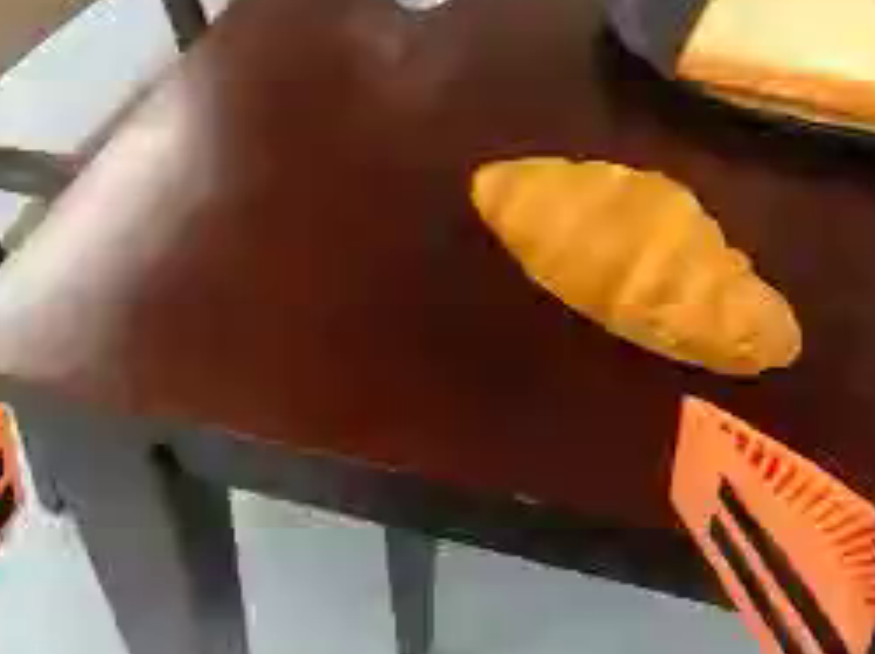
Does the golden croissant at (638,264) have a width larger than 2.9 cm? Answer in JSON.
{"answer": true}

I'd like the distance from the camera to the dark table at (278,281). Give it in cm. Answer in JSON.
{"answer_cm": 34.6}

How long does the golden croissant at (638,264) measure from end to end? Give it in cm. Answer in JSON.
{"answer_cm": 13.6}

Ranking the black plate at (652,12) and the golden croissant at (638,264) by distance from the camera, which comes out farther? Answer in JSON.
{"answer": "black plate"}

